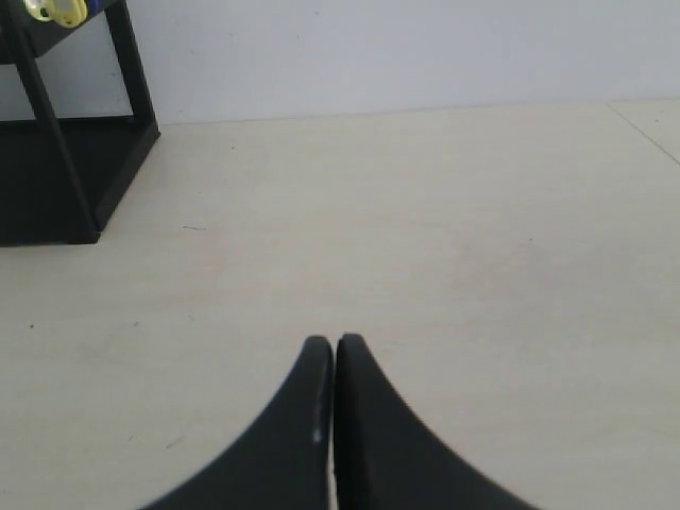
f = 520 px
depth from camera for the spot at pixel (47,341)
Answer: Estimated at 0.367 m.
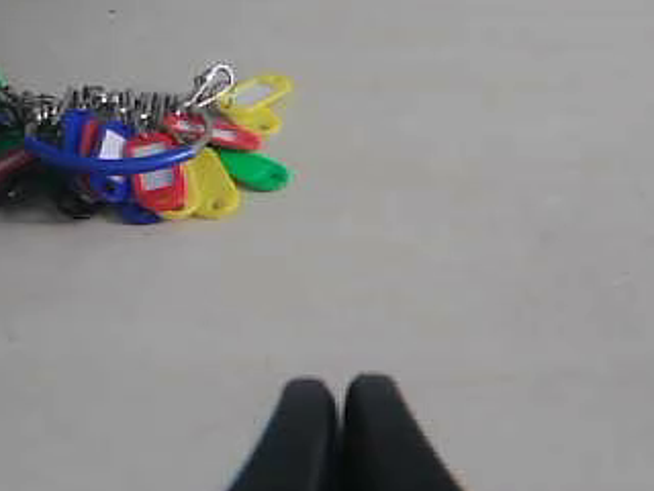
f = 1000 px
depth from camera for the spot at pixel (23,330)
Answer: Estimated at 0.383 m.
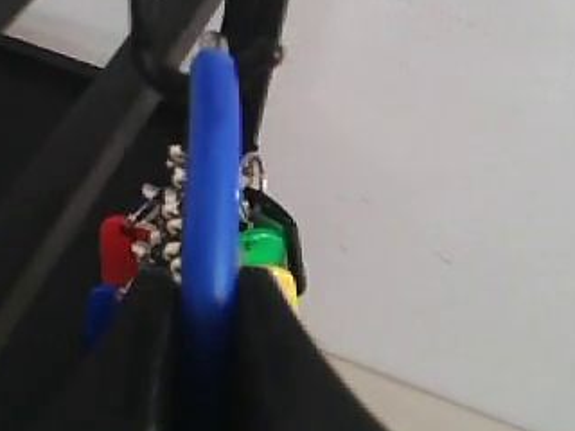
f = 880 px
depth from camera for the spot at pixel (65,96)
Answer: Estimated at 0.364 m.
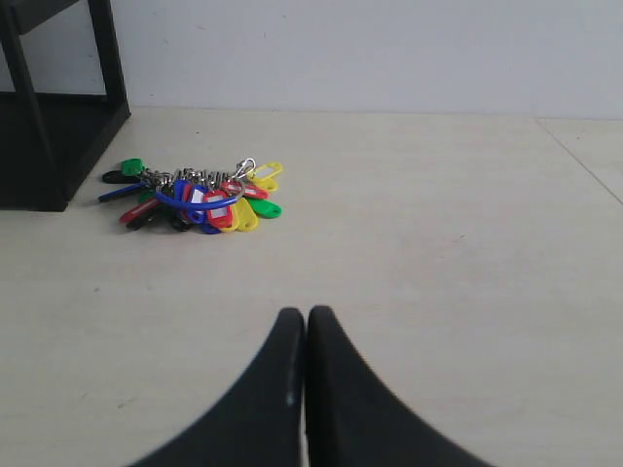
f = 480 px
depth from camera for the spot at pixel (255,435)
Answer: Estimated at 0.065 m.
